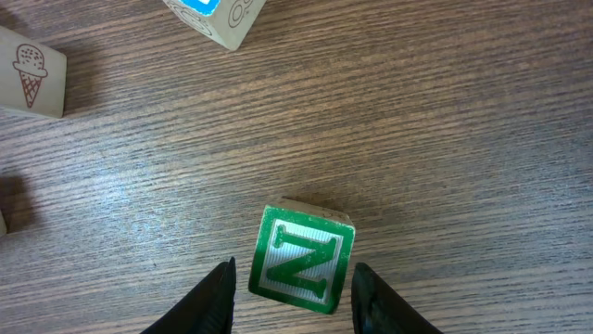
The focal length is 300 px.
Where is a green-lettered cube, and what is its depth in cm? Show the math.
Location: (306, 239)
Edges: (257, 244), (347, 266)
Apparent size = √((347 - 257)² + (266 - 244)²) = 93 px
True size ≈ 2.9 cm
Depth = focal length × true size / apparent size = 300 × 2.9 / 93 = 9.4 cm
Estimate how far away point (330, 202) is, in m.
0.12
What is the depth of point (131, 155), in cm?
13.4
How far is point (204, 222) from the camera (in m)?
0.13
